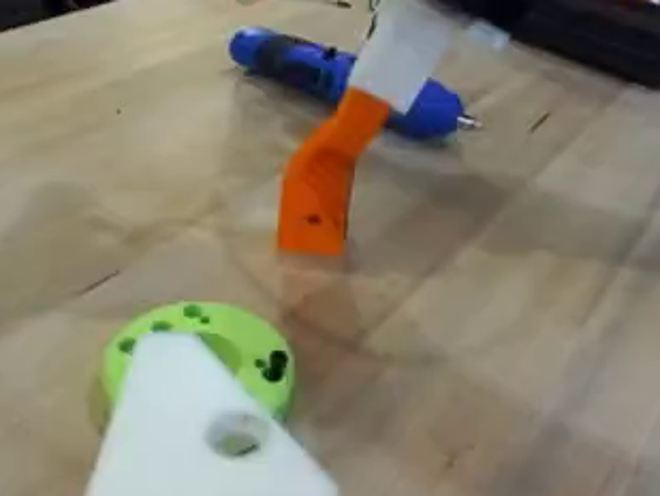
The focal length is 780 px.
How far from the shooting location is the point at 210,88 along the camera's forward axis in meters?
0.645

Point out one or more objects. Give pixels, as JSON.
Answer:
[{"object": "screwdriver", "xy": [342, 80]}]

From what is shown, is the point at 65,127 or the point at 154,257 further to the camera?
the point at 65,127

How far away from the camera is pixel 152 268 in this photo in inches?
17.64

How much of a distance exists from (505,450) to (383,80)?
0.615ft

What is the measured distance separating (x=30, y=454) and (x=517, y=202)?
368 mm

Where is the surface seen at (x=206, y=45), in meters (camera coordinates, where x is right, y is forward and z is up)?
(-0.114, 0.714, 0.185)

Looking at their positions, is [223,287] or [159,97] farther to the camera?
[159,97]

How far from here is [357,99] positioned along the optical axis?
39.8 centimetres

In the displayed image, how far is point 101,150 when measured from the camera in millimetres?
545

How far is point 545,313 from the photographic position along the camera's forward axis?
18.18 inches

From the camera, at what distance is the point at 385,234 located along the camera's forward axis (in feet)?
1.662

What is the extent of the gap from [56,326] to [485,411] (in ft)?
0.733

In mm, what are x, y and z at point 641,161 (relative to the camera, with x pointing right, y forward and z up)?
(256, 637, 71)

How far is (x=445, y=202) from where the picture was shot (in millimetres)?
549

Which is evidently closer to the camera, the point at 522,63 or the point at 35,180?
the point at 35,180

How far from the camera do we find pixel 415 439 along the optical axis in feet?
1.217

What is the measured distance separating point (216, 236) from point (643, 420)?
263mm
